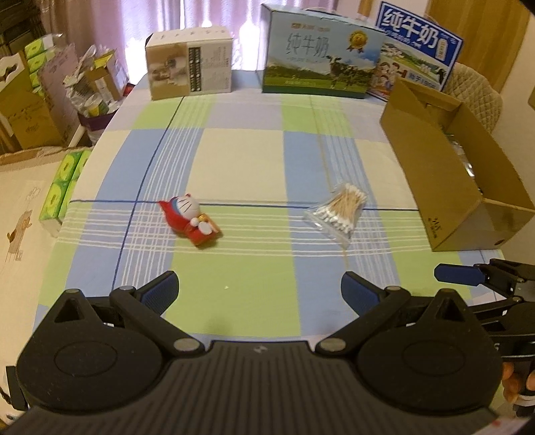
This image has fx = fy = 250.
**Question:** Longest visible extent of the small red-and-white figurine? (Unit: mm) A rough figure will do.
**Answer:** 66 mm

**Question:** Jaw opening for the small red-and-white figurine? (Unit: mm) A rough figure will do.
**Answer:** 40 mm

